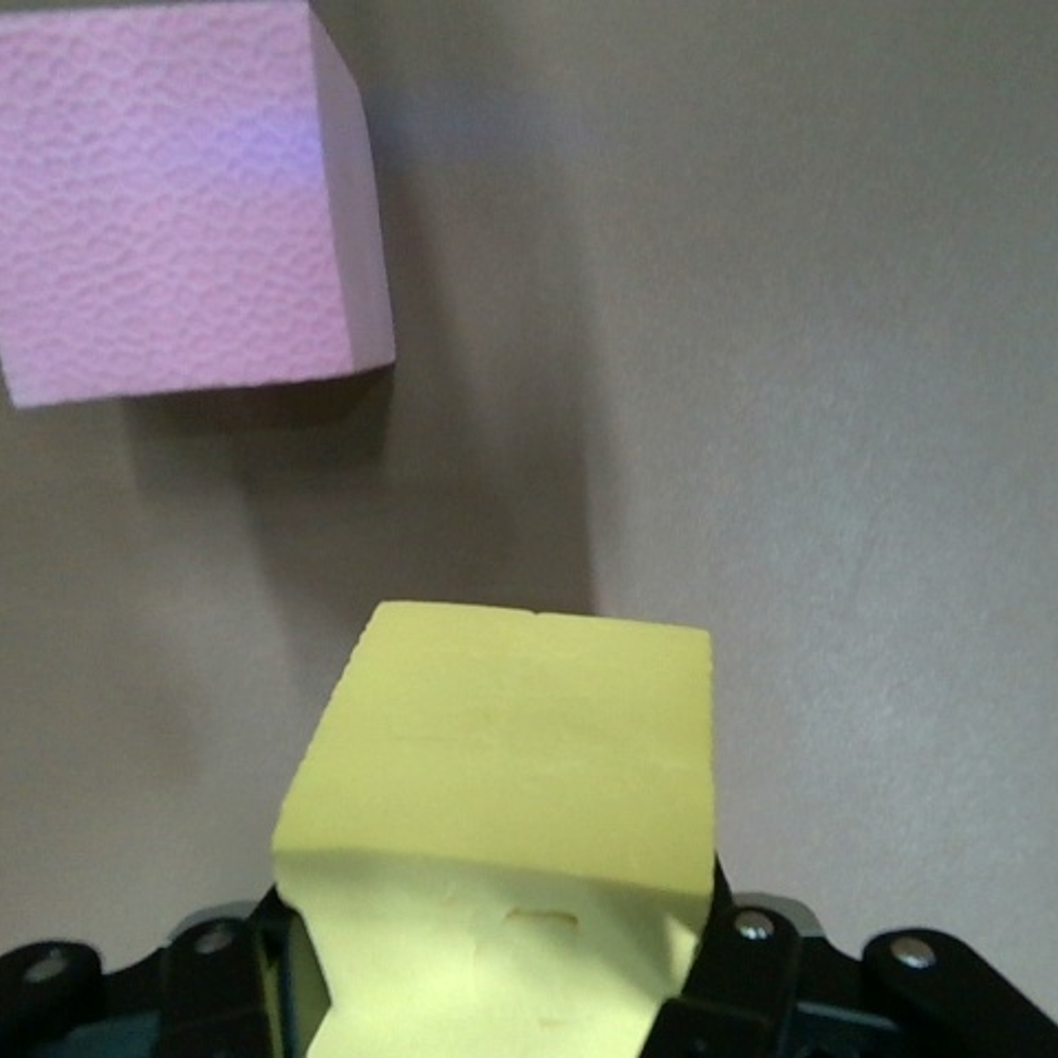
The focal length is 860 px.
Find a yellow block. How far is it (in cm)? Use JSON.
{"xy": [499, 832], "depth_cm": 11.2}
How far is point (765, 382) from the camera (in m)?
0.208
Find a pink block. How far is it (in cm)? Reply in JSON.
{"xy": [164, 166], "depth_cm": 13.7}
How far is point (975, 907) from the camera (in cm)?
24.4
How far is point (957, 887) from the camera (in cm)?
24.2
